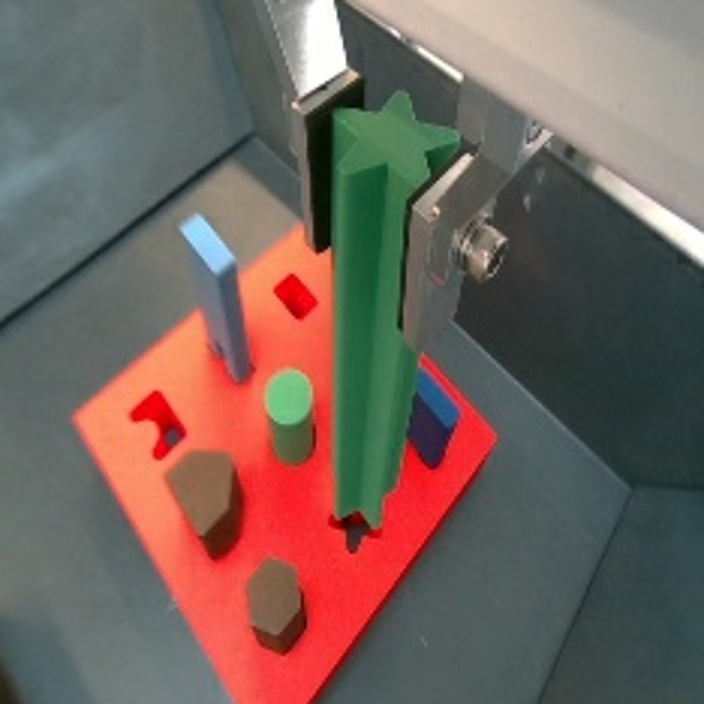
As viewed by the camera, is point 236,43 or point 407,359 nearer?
point 407,359

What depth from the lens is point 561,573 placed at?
0.373 meters

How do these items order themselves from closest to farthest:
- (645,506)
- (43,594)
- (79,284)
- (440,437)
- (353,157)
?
(353,157), (440,437), (43,594), (645,506), (79,284)

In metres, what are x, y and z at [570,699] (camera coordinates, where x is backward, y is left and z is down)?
(-0.317, -0.150, 0.180)

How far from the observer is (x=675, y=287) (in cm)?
33.1

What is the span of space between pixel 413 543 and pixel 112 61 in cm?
46.0

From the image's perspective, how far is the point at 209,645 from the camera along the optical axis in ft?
0.956

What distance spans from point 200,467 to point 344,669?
0.155 m

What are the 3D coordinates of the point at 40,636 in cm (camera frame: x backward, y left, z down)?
(-33.3, 22.3, 15.3)

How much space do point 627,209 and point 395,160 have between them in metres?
0.286

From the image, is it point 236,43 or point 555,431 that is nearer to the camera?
point 555,431

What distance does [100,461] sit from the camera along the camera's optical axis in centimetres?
33.7

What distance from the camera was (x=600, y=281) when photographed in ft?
1.199

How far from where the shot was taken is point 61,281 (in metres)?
0.463

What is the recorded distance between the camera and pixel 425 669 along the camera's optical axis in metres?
0.338

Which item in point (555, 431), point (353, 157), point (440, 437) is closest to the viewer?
point (353, 157)

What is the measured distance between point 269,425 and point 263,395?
0.169ft

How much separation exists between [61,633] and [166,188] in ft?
1.105

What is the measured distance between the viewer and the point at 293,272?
42.0 centimetres

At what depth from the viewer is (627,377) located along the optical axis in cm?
37.6

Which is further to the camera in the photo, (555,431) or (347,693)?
(555,431)

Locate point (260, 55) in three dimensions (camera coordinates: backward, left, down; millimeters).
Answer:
(-523, 102, -247)

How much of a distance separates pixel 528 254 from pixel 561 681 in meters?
0.249
